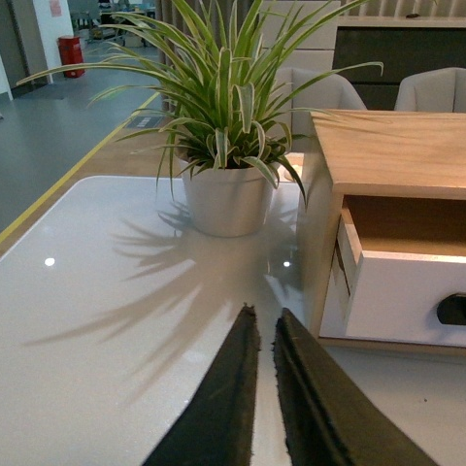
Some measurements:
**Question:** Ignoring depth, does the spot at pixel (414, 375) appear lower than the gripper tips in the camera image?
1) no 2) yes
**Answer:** 2)

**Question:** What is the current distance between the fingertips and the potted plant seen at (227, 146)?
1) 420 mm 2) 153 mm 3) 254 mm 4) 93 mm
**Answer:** 1)

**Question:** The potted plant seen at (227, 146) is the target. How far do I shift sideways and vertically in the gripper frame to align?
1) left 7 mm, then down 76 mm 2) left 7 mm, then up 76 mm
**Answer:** 1)

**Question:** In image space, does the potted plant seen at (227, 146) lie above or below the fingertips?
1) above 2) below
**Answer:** 1)

